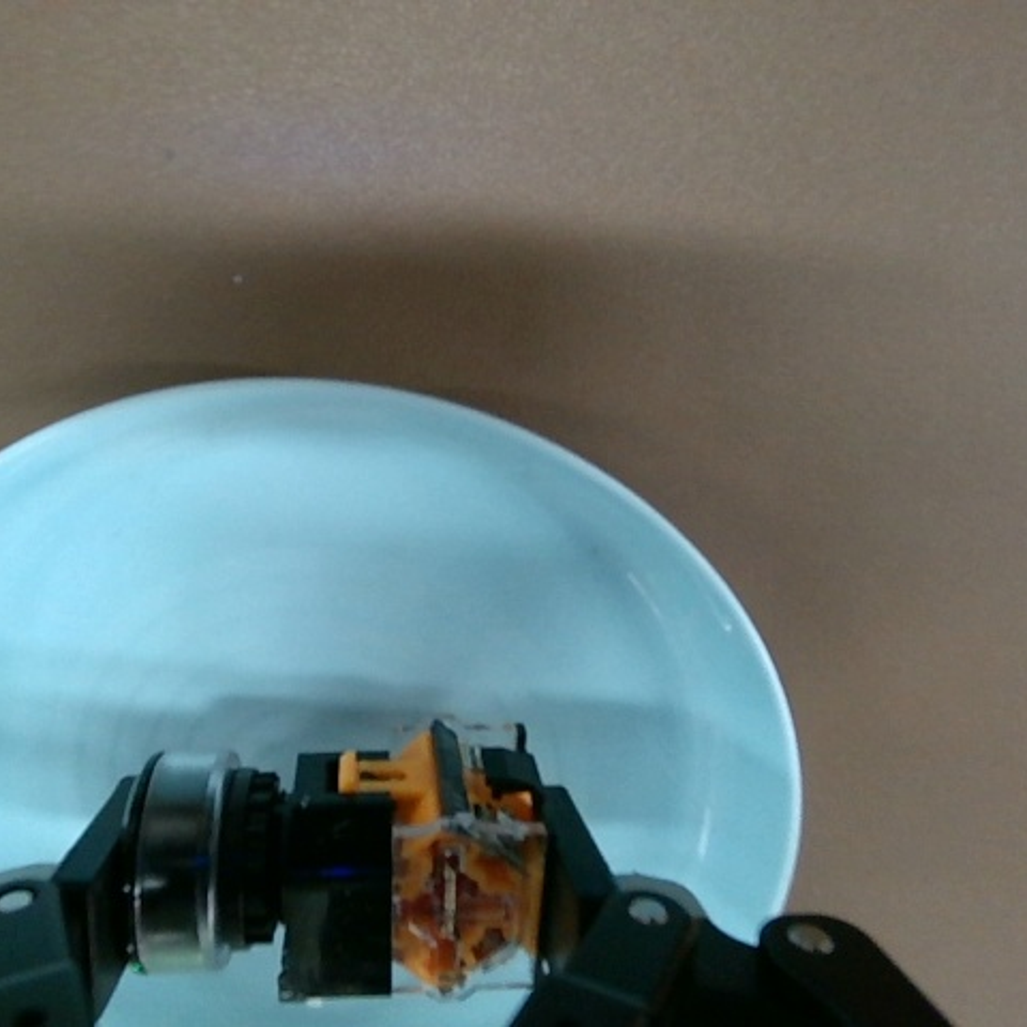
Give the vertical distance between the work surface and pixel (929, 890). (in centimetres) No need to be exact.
Roughly 0 cm

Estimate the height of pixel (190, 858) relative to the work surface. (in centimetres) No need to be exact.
Roughly 5 cm

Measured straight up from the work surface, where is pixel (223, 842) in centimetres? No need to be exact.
Roughly 4 cm

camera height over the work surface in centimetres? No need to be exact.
Roughly 15 cm

